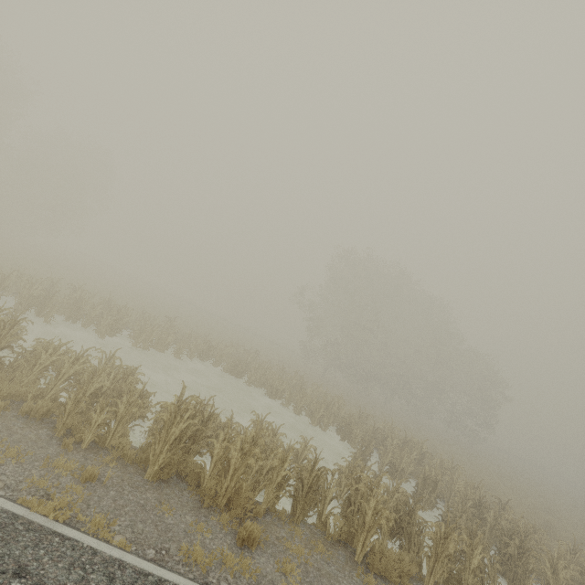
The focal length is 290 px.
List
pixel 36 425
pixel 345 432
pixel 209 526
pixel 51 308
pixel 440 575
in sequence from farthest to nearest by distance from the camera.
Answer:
1. pixel 345 432
2. pixel 51 308
3. pixel 440 575
4. pixel 36 425
5. pixel 209 526

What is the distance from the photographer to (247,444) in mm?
7520

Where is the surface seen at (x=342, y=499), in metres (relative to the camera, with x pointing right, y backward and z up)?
(1.65, -9.66, -6.84)

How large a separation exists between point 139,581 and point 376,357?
34302 mm

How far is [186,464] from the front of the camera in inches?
308

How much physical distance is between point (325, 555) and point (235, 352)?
1723 cm

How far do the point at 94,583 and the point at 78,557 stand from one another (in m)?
0.52

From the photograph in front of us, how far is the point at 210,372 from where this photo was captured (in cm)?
2072

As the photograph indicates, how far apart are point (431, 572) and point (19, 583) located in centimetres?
891

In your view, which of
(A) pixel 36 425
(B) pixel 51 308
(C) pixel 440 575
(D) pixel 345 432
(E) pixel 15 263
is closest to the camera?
(A) pixel 36 425

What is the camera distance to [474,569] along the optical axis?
7.88m

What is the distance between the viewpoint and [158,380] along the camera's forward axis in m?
15.4

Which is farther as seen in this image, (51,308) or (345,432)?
(345,432)

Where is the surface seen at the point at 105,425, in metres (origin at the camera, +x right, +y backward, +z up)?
(-4.75, -7.43, -3.38)

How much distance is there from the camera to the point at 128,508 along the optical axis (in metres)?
5.87

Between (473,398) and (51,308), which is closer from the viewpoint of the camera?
(51,308)

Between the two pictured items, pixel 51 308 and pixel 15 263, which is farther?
pixel 15 263

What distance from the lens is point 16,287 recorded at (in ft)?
52.5

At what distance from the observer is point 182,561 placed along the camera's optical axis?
208 inches
